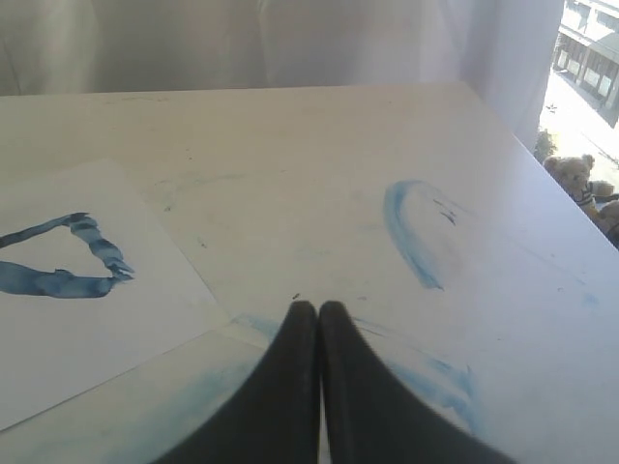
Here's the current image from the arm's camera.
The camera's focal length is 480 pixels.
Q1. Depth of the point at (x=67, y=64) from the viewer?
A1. 757 mm

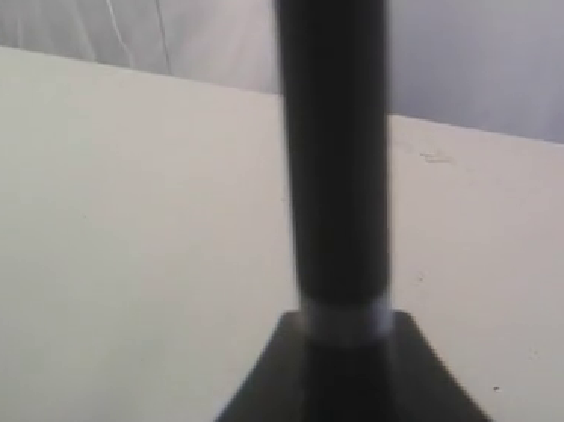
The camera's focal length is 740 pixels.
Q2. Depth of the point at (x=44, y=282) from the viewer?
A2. 457 mm

